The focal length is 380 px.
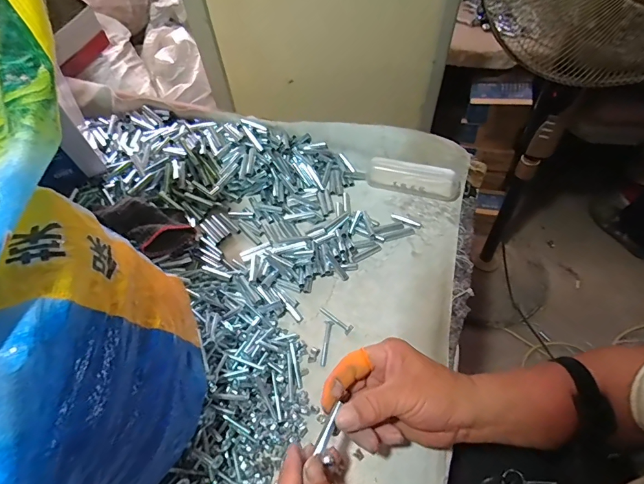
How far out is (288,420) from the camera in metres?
0.421

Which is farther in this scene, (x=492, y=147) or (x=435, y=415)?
(x=492, y=147)

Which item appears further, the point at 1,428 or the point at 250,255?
the point at 250,255

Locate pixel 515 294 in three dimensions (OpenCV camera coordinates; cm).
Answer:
(63.2, 17.1, 120.4)

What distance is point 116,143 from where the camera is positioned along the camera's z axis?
0.671m

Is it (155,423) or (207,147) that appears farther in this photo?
(207,147)

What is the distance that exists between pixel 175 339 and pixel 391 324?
263 mm

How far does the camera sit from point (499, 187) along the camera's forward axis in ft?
4.361

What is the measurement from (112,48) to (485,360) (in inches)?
50.14

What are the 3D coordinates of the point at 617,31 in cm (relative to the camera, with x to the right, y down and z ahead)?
(41.4, -29.5, 50.4)

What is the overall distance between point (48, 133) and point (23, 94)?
0.023 meters

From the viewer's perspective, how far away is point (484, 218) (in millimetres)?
1298

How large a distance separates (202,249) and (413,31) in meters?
0.580

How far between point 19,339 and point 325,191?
1.515 feet

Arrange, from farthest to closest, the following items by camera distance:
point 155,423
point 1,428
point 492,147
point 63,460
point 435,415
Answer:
point 492,147 > point 435,415 > point 155,423 > point 63,460 > point 1,428

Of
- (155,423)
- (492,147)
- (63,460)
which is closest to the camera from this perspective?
(63,460)

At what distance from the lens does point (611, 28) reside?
505 millimetres

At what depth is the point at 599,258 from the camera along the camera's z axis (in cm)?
132.8

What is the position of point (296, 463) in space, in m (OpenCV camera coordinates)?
(-0.020, 0.185, 0.323)

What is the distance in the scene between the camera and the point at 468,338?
1.146m

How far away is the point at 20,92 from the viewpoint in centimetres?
22.7

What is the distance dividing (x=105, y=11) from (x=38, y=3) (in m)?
0.828

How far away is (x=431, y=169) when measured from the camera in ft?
1.865
